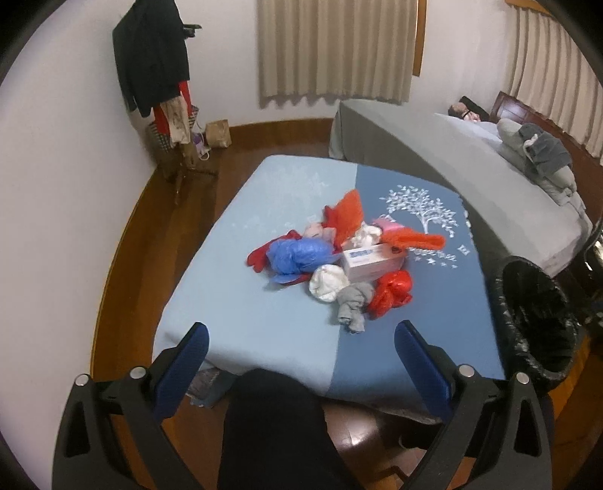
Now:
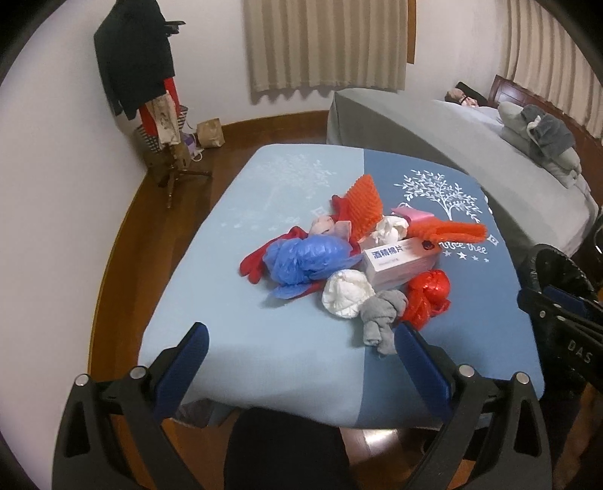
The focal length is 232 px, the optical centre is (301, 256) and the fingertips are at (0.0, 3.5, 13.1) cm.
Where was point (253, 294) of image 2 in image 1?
[256, 281]
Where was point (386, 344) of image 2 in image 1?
[355, 322]
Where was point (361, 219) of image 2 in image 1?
[345, 227]
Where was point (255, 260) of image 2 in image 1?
[259, 254]
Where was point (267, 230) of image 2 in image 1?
[269, 232]
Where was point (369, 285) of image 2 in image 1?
[345, 278]
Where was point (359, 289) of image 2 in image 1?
[337, 280]
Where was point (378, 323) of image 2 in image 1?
[350, 305]
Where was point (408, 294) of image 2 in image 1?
[377, 287]
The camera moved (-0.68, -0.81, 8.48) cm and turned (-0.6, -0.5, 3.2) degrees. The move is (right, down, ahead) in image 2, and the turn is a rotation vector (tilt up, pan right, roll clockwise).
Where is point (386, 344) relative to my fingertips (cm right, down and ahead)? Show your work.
Same point in image 1: (355, 322)
Lens distortion: too large to triangulate
Depth by eye ≈ 22.0 cm
Right of the camera ≈ 9.0 cm
Down from the camera ≈ 9.2 cm
Offset = (right, down, depth) - fingertips = (9.0, 9.2, 22.0) - (0.0, 3.5, 13.1) = (9.0, 5.7, 8.9) cm
Is that point where the fingertips would close? no
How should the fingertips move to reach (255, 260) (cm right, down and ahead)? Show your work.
Same point in image 1: (259, 254)
Lens distortion: small
Corrected for the turn = (259, 254) rotated by (0.6, 0.5, -3.2) degrees = (261, 254)
Shift in x = 261 - 255 = 6 px, too small to triangulate
Depth by eye ≈ 29.4 cm
Right of the camera = (x - centre x) · depth / focal length = (255 - 301) · 29.4 / 232 = -5.8 cm
Down from the camera = (y - centre y) · depth / focal length = (260 - 256) · 29.4 / 232 = 0.5 cm
Offset = (right, down, depth) - fingertips = (-5.8, 0.5, 29.4) - (0.0, 3.5, 13.1) = (-5.8, -3.0, 16.3) cm
Is that point where the fingertips would close? no
